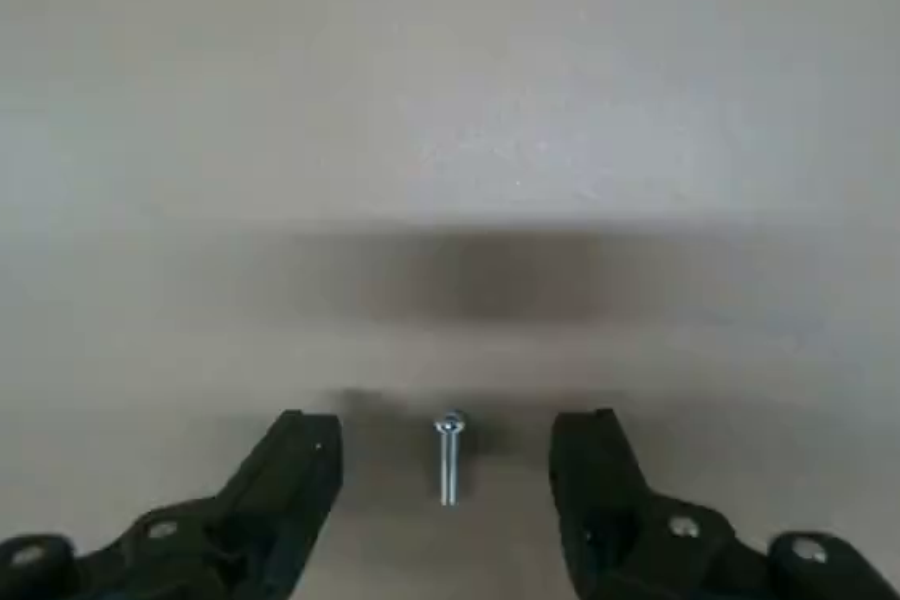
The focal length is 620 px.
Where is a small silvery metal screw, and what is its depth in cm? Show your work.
Location: (450, 462)
Edges: (450, 411), (450, 506)
Apparent size = 506 - 411 = 95 px
True size ~ 3.0 cm
Distance from the camera = focal length * true size / apparent size = 620 * 3.0 / 95 = 19.6 cm
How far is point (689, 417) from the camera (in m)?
0.18
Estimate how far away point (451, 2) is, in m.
0.18
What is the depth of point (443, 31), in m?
0.18
